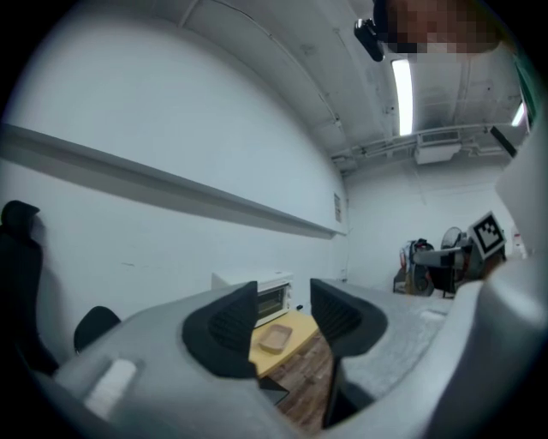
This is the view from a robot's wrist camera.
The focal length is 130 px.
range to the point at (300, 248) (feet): 5.7
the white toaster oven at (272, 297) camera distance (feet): 2.7
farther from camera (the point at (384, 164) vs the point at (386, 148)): point at (384, 164)
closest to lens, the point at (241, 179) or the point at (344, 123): point at (241, 179)
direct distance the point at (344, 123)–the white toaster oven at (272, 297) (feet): 9.0
